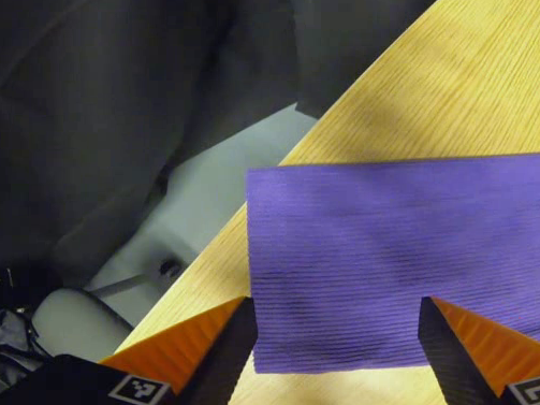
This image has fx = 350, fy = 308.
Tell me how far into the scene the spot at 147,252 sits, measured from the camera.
About 105 cm.
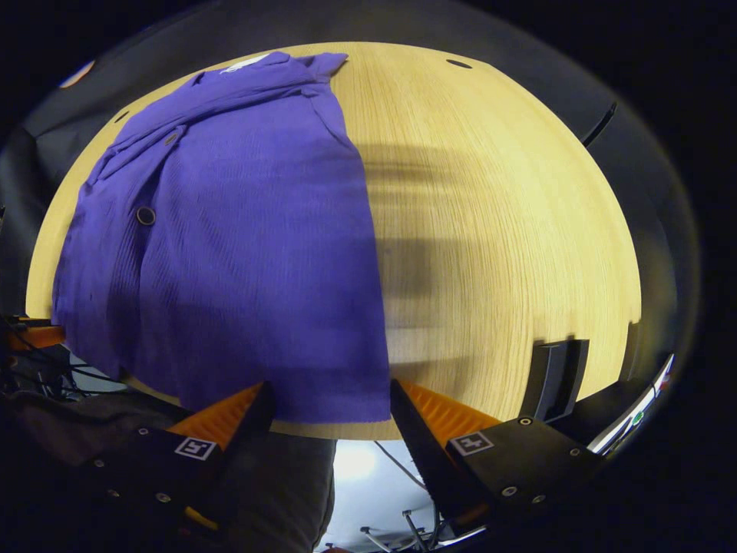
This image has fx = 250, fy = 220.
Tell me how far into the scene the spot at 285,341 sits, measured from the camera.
About 13 cm.
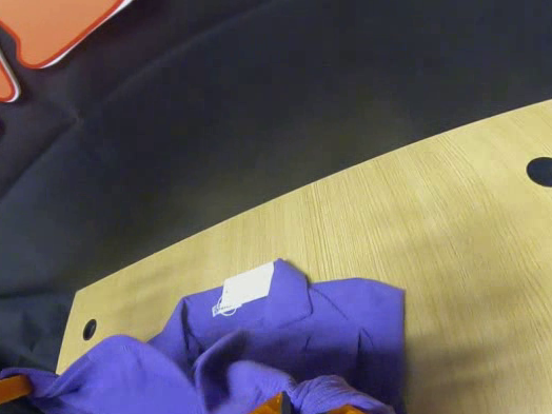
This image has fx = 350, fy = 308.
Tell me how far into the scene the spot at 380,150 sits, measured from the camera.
About 46 cm.
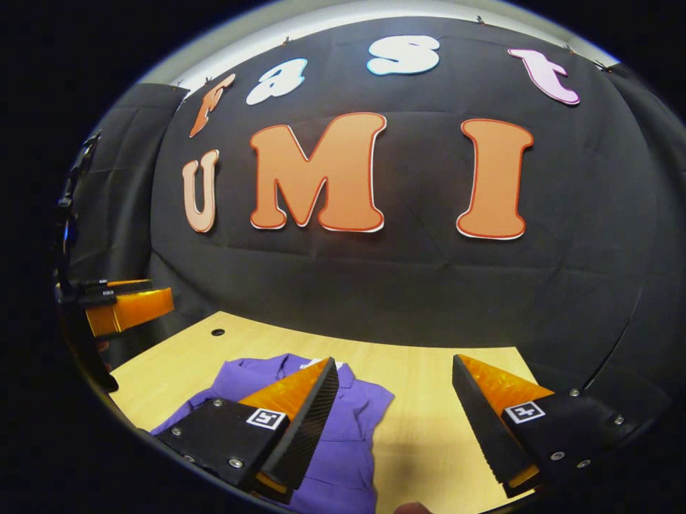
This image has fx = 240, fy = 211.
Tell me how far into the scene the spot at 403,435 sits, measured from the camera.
About 28 cm.
